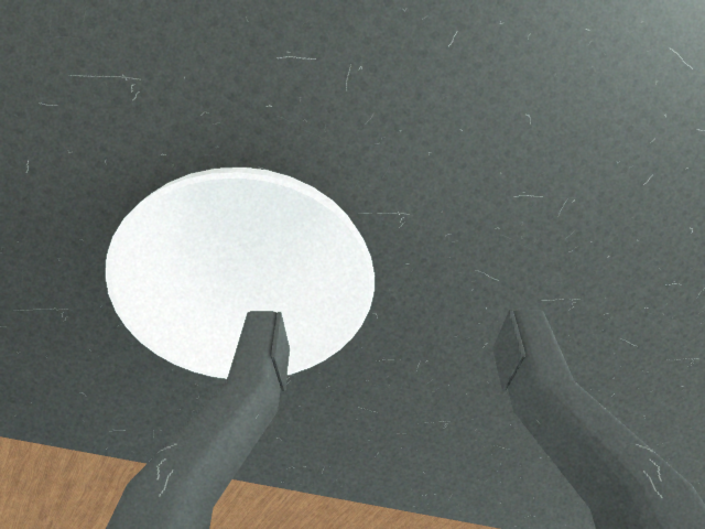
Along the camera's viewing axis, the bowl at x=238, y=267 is 30.9 cm out.
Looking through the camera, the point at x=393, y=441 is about 46.2 cm away.
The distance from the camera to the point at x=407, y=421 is 44.4 cm.
